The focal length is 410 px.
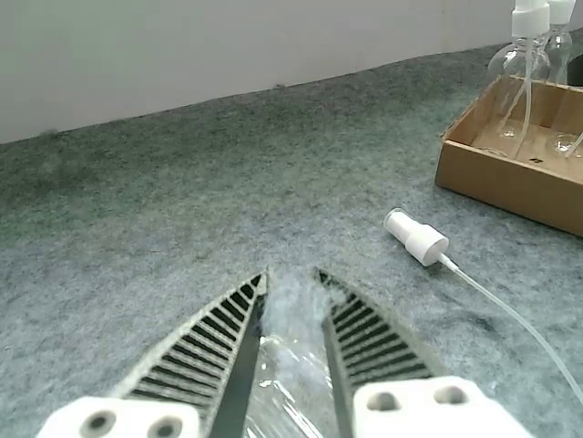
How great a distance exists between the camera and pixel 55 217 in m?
0.31

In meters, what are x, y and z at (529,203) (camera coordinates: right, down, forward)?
(0.167, -0.010, 0.290)

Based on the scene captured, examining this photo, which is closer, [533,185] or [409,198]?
[533,185]

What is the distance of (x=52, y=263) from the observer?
0.915 ft

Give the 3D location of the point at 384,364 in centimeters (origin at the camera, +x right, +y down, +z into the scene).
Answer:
(2.1, 3.3, 9.4)

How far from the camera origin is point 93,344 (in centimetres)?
23.1

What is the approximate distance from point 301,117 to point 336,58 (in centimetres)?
11.3

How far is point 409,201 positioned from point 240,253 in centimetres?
13.7

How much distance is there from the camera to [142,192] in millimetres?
334

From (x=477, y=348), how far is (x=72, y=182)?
1.074 feet

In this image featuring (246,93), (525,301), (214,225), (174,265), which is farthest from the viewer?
(246,93)

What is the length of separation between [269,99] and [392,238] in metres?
0.24

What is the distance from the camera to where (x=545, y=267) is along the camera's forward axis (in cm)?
26.5

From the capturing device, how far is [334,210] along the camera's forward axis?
312 millimetres

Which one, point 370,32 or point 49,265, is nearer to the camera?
point 49,265

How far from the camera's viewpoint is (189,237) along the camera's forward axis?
0.29 metres

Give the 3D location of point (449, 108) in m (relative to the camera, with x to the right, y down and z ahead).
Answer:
(0.166, -0.115, 0.432)

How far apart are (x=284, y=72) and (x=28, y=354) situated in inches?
14.52

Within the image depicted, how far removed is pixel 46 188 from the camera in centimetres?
34.2

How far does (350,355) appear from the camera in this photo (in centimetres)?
9.8

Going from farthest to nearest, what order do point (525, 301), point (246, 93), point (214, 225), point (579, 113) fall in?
point (246, 93) → point (579, 113) → point (214, 225) → point (525, 301)

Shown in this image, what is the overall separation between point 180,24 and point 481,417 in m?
0.42

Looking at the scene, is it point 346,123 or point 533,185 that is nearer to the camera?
point 533,185
